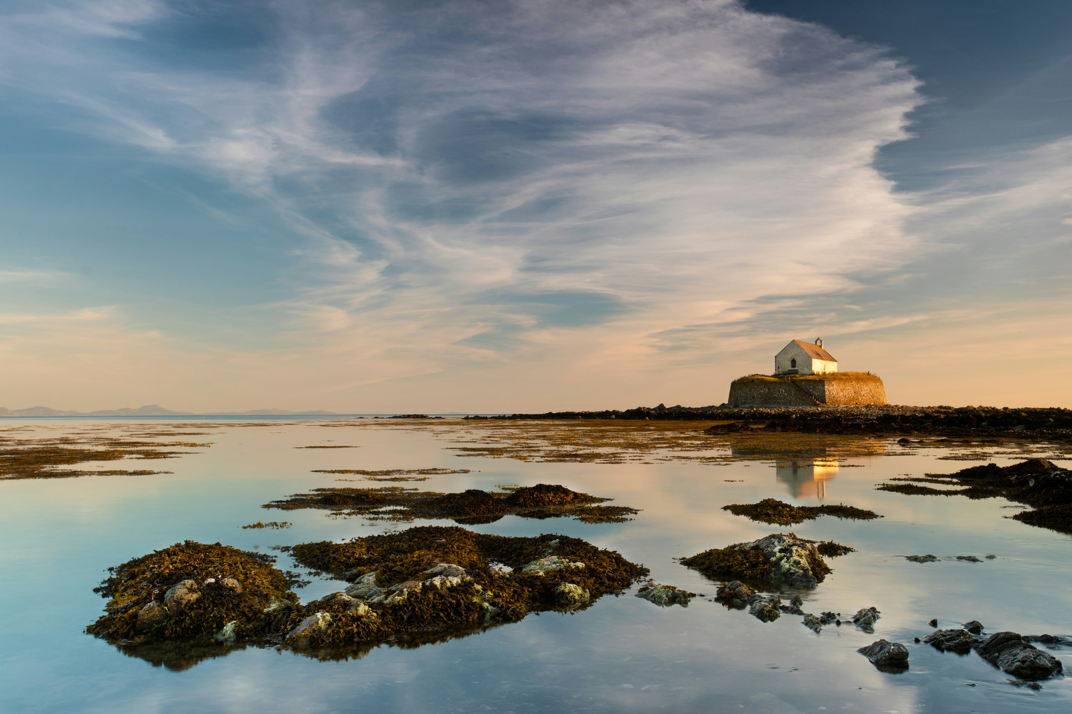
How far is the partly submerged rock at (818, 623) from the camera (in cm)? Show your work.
Opposite edges: (802, 623), (839, 620)
Actual size ≈ 43.1 cm
Apparent size = √((839 − 802)² + (623 − 620)²) = 37 px
Focal length ≈ 560 px
Depth = focal length × actual size ÷ apparent size = 560 × 43.1 ÷ 37 = 652.3 cm
